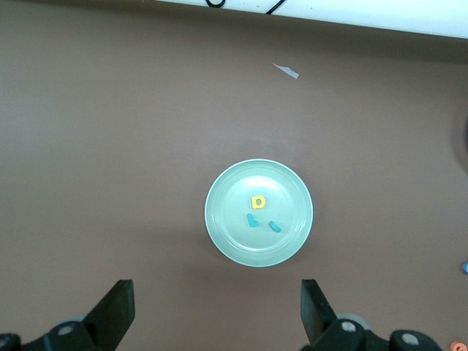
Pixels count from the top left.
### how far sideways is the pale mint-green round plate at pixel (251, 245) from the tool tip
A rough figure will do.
Maybe 4 centimetres to the right.

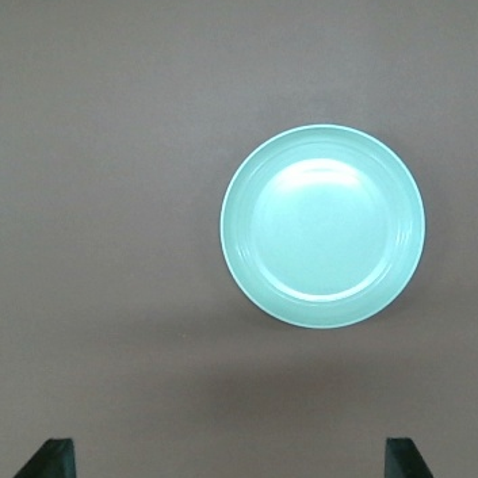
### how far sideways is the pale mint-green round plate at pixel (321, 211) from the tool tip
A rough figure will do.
Maybe 7 centimetres to the right.

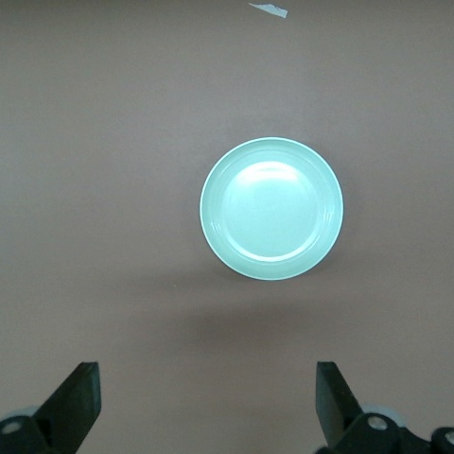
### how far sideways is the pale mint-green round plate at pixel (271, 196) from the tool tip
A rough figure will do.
Maybe 7 centimetres to the right.

